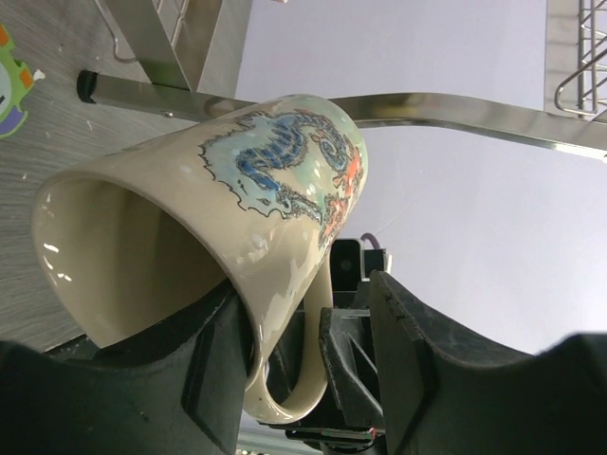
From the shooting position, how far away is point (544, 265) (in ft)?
2.620

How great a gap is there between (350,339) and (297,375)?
31 millimetres

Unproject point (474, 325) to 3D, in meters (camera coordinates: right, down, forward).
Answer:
(0.341, 0.196, 0.800)

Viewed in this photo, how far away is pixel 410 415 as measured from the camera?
86 millimetres

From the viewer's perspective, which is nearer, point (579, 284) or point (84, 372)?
point (84, 372)

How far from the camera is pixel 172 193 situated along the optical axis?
0.115 metres

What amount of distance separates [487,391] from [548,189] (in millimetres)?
892

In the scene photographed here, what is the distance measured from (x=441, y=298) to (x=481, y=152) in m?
0.301

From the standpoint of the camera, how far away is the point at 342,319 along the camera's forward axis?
0.194 meters

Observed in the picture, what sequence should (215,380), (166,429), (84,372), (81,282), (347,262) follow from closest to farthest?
(84,372) < (166,429) < (215,380) < (81,282) < (347,262)

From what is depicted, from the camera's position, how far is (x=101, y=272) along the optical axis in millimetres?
156

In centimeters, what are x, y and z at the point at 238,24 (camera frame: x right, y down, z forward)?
(-11.0, -34.8, 70.4)

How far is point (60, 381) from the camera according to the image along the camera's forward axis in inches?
1.69

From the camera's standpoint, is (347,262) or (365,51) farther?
(365,51)

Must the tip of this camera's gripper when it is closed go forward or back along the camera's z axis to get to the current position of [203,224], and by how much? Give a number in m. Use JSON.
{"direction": "back", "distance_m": 0.035}

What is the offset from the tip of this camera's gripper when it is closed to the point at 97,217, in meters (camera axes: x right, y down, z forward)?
(-0.079, -0.022, 0.003)

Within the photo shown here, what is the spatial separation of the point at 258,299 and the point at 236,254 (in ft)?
0.056

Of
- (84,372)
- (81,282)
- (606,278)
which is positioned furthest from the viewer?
(606,278)

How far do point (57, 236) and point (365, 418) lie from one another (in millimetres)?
161

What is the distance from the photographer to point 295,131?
180mm

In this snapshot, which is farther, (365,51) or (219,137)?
(365,51)

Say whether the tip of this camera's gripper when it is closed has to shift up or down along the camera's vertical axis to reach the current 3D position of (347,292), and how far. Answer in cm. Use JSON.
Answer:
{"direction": "down", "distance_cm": 3.0}

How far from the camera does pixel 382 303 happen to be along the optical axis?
120mm

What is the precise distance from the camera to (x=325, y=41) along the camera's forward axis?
804 millimetres

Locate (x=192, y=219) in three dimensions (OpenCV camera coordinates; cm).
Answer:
(-3.0, -0.2, 11.2)

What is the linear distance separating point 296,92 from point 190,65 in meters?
0.507

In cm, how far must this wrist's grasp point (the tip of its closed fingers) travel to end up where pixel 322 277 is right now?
4.9
